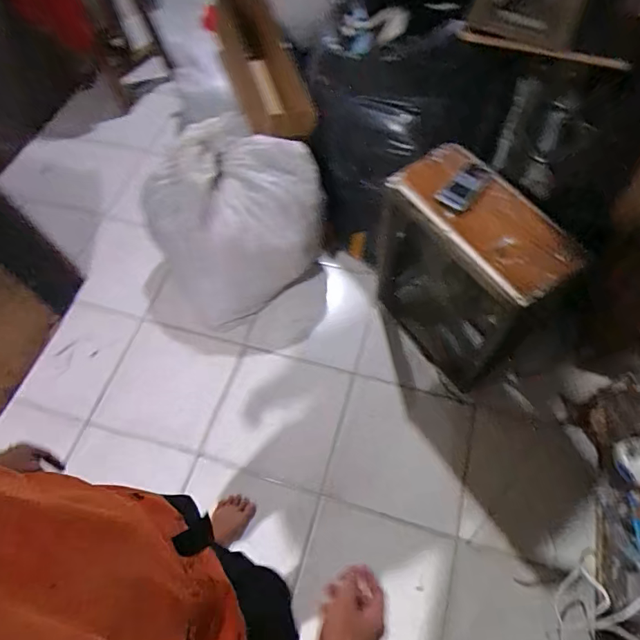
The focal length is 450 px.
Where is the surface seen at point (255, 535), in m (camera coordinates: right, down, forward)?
(-0.185, 0.616, 1.292)

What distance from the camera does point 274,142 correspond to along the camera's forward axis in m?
1.400

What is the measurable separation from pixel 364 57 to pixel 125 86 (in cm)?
150.3

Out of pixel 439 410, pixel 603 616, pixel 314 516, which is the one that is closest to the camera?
pixel 603 616

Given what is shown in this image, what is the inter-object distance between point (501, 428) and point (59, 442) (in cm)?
149.4

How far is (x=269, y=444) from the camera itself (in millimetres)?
1451

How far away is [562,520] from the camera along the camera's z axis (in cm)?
128.1

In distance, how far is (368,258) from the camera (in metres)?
1.683

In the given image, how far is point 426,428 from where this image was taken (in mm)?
1450

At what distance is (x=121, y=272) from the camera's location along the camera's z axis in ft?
5.459

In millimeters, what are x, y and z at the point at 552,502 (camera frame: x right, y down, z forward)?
(677, 530, 1314)

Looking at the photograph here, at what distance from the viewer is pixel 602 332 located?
1.329 metres

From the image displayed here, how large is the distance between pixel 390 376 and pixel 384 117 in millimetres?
845

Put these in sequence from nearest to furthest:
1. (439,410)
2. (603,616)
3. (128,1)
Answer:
(603,616)
(439,410)
(128,1)

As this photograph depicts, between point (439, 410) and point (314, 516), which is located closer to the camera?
point (314, 516)

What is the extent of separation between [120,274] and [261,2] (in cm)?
106.7

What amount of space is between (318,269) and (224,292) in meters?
0.390

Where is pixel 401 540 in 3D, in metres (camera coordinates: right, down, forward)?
(0.234, 0.632, 1.292)

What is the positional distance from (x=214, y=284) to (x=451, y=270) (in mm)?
815

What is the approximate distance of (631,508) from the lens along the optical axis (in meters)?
1.108

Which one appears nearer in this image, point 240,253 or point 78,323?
point 240,253

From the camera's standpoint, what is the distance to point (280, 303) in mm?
1625

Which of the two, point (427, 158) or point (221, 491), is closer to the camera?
point (427, 158)
